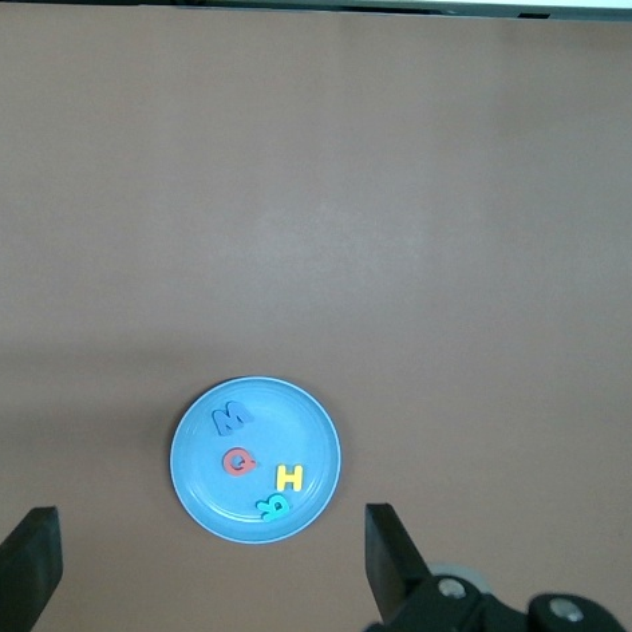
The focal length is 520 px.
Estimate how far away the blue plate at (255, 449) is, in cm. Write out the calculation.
Physical span ~ 19.7 cm
Edge pixels: (170, 459), (340, 459)
Apparent span = 340 - 170 = 170 px
Depth = focal length * physical span / apparent span = 520 * 19.7 / 170 = 60.3 cm
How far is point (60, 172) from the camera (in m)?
0.593
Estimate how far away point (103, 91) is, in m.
0.590
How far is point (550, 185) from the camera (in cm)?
61.9
